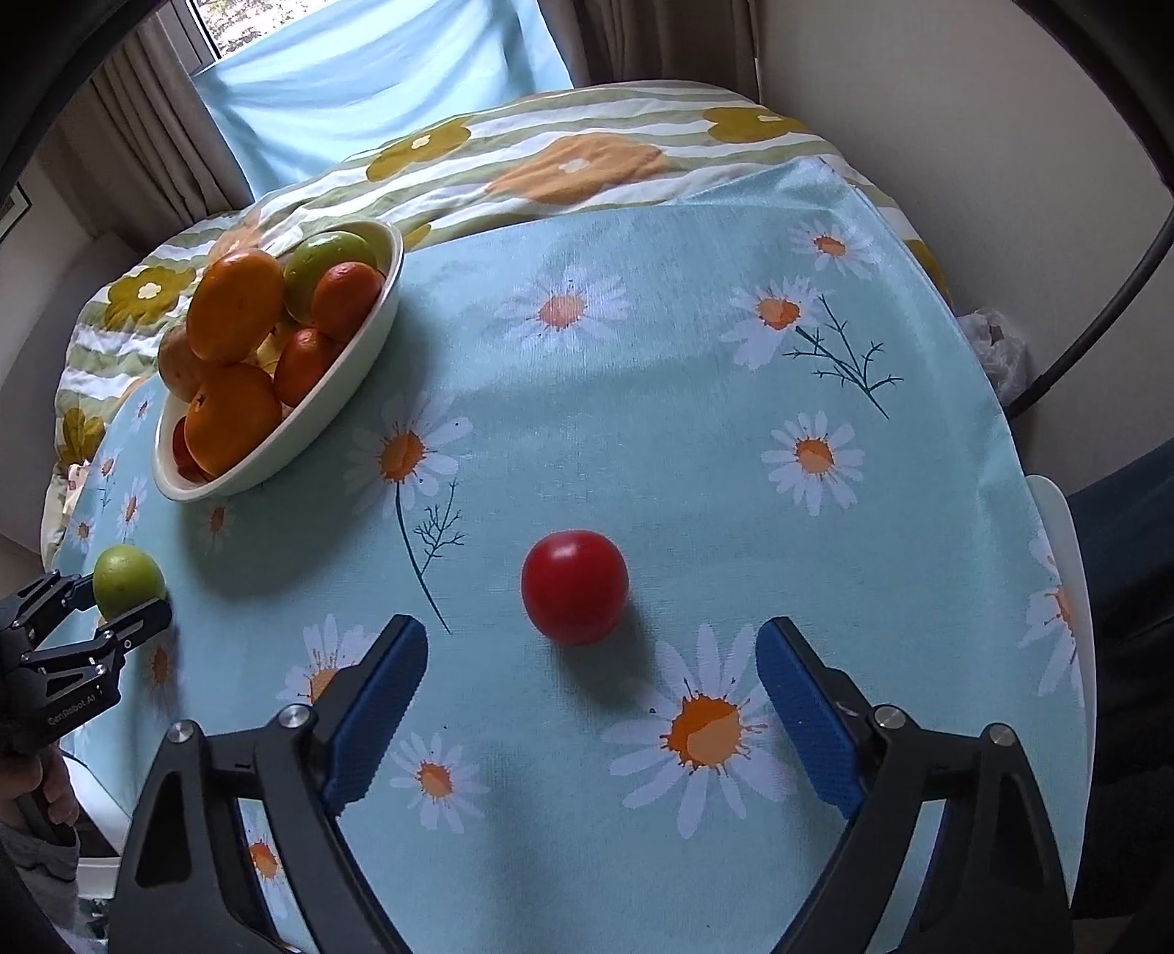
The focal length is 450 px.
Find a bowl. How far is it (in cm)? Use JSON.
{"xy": [367, 346], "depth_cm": 17.2}
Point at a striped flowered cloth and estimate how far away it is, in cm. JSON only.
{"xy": [558, 162], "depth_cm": 58.1}
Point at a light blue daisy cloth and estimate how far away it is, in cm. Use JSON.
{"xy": [734, 368], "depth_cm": 16.7}
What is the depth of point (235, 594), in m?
0.17
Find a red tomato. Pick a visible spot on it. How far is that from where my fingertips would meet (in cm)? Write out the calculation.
Where the fingertips would meet: at (592, 625), depth ~ 12.9 cm
Red tomato: at (574, 585), depth ~ 11.8 cm
Forward = object depth - fingertip depth = 11.8 - 12.9 = -1.1 cm
Right of the fingertips ~ -0.5 cm
Down from the fingertips ~ -1.4 cm
Total distance = sqrt(forward**2 + right**2 + down**2) = sqrt((-1.1)**2 + (-0.5)**2 + (-1.4)**2) = 1.8 cm
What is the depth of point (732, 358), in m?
0.17
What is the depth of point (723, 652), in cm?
12.8
